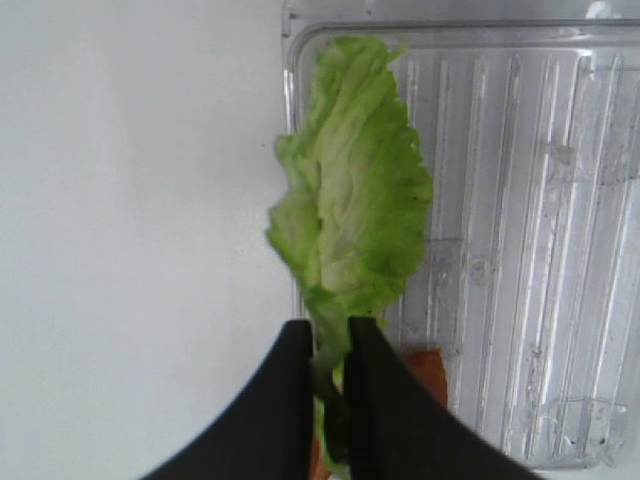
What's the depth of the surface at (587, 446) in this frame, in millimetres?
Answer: approximately 225 mm
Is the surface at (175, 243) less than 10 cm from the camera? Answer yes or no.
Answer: no
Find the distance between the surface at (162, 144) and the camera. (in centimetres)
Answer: approximately 17.6 cm
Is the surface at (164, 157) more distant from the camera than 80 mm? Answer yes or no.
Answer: yes
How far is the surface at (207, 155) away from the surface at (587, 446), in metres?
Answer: approximately 0.196 m
